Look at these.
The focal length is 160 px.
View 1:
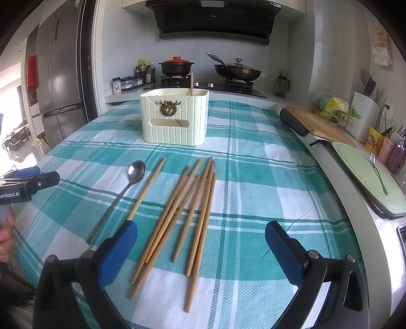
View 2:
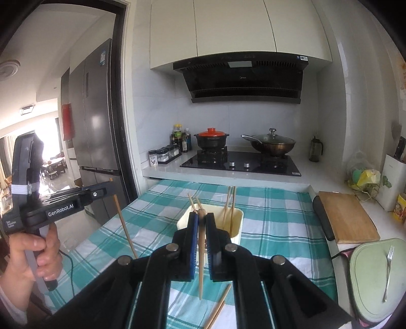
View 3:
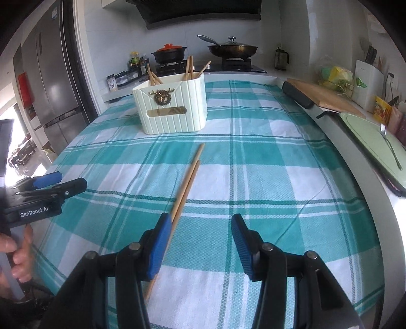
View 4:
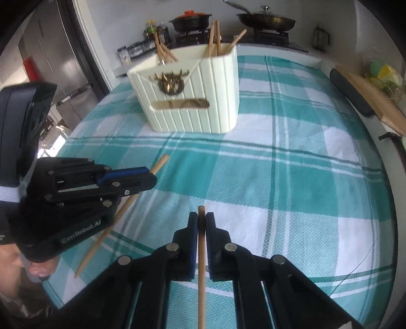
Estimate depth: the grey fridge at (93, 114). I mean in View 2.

Depth: 95.3 centimetres.

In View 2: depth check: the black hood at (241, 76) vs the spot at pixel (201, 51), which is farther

I'd go with the black hood at (241, 76).

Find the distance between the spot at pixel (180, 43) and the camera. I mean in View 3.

It's roughly 93.8 centimetres from the lens.

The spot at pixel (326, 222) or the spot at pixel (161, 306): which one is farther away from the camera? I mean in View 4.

The spot at pixel (326, 222), by depth.

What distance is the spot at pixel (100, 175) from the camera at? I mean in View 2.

It's 118.6 centimetres away.

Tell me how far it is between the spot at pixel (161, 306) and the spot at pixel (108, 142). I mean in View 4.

roughly 34.5 centimetres

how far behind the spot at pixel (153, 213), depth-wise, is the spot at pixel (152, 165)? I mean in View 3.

My estimate is 7.7 centimetres.

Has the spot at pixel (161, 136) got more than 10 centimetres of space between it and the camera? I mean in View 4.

Yep.

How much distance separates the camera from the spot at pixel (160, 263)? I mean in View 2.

I'd estimate 6.6 centimetres.

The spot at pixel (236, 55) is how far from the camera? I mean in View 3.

Depth: 70.9 centimetres.

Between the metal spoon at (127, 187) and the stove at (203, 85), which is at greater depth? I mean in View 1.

The farther one is the stove.

